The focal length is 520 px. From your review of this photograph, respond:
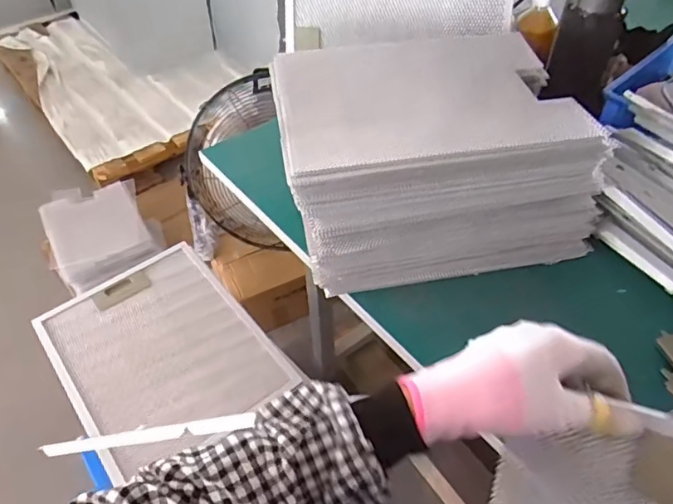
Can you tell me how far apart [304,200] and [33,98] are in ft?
6.590

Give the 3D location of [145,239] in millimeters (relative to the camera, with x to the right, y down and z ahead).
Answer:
(-542, -34, 1477)

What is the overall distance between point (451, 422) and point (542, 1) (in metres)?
0.704

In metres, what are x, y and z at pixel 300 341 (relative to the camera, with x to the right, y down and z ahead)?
(-0.104, 0.260, 1.515)

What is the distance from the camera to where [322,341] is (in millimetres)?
1189

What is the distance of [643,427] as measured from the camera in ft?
1.124

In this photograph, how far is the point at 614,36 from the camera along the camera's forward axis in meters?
0.750

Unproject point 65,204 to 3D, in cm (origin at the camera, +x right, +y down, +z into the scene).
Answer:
(-83.3, -14.7, 160.2)

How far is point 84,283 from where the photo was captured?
1.452m

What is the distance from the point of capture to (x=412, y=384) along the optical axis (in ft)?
1.108

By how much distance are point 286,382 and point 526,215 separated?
15.22 inches

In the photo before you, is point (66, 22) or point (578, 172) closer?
point (578, 172)

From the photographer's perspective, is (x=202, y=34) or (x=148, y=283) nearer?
(x=148, y=283)

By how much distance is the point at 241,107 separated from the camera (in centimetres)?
116.5

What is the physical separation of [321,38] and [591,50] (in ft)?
1.294

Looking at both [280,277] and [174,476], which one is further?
[280,277]

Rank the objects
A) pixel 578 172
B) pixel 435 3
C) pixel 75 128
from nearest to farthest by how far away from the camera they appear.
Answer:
pixel 578 172 < pixel 435 3 < pixel 75 128

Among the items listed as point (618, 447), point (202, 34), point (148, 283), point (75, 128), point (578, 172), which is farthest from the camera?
point (202, 34)

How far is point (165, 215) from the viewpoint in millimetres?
1843

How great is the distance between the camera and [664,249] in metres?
0.590

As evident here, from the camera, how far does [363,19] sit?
787 mm

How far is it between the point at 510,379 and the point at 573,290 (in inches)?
13.87

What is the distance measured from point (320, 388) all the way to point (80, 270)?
130.8 cm
